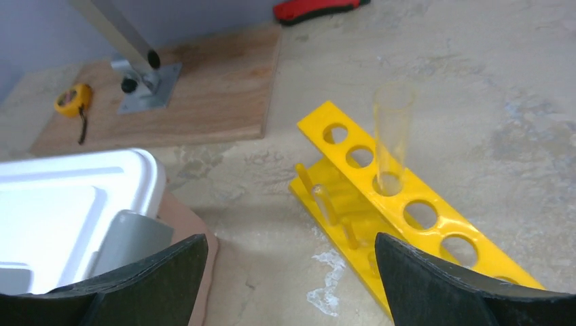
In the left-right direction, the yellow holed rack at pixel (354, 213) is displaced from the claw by 6.5 cm right.
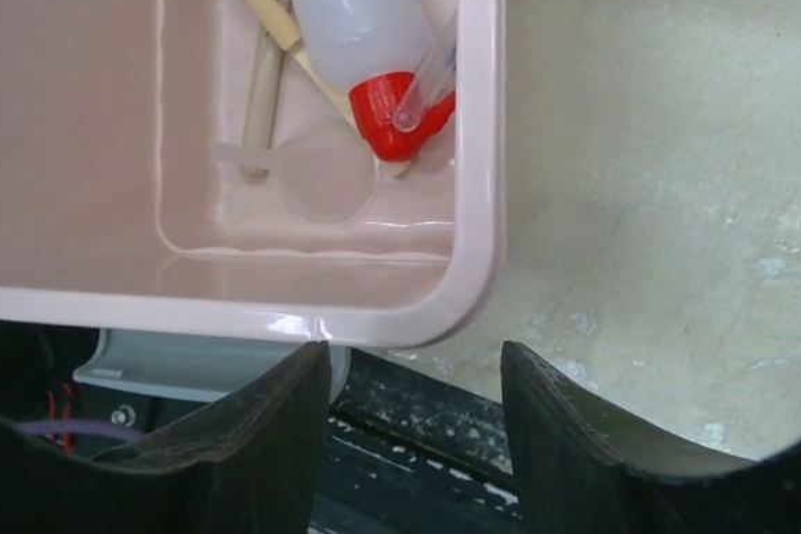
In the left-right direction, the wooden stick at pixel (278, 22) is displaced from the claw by 7.1 cm left.
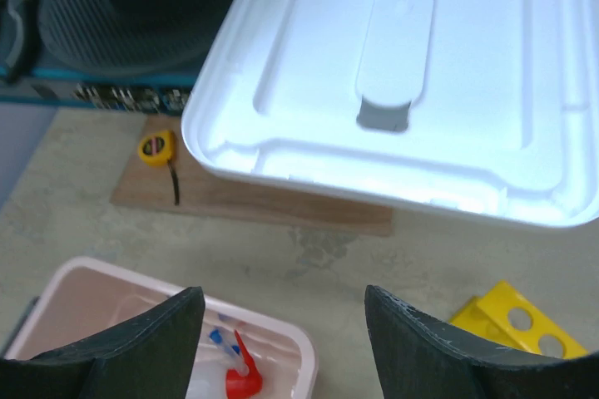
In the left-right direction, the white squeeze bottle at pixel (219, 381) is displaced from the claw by 7.3 cm left.
